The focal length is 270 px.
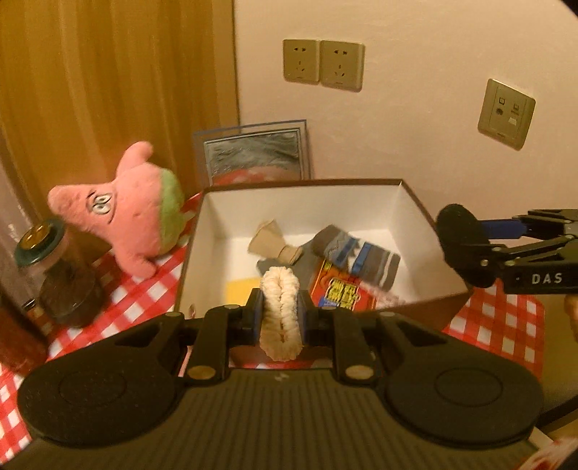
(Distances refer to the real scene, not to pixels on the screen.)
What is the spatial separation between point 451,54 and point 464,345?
0.42 m

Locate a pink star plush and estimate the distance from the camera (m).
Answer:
[126, 213], 0.364 m

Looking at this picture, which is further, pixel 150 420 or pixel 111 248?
pixel 111 248

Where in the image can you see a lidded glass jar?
[54,268]

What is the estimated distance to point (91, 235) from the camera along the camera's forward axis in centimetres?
41.2

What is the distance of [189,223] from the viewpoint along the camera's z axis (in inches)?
20.49

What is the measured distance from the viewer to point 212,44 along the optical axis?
0.45 m

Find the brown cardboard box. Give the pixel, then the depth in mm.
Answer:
(415, 200), 390 mm

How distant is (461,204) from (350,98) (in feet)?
0.89

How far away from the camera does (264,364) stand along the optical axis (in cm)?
31.4

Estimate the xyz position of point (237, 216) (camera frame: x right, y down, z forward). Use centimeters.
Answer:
(-7.3, -2.6, 45.5)

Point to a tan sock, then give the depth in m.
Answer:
(273, 240), 0.447 m

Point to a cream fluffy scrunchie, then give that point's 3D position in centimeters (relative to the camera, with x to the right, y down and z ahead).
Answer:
(279, 310), at (-0.1, 4.0, 13.3)

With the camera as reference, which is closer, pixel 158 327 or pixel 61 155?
pixel 158 327

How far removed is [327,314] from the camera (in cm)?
10.3

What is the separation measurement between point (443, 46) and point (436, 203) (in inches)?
10.79

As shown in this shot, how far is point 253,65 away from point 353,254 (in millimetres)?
446

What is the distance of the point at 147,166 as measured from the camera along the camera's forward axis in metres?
0.41

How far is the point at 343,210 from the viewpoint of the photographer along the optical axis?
0.46 metres

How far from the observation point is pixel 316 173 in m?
0.58

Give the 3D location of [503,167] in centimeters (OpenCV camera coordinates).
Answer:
(35.3, -10.0, 31.2)

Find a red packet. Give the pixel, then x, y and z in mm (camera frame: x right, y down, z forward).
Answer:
(337, 289), at (84, 86, 385)

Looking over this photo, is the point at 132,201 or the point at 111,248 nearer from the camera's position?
the point at 132,201
